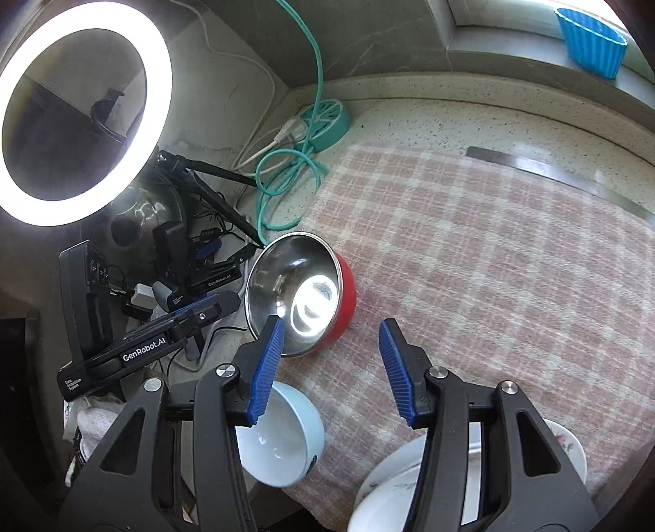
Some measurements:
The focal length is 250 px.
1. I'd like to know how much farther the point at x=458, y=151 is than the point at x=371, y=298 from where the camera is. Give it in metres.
0.036 m behind.
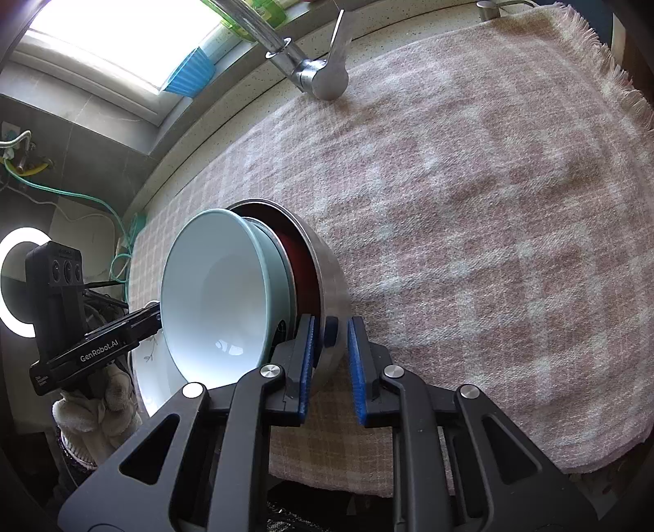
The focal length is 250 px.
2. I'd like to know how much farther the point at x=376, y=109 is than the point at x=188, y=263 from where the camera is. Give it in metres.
0.049 m behind.
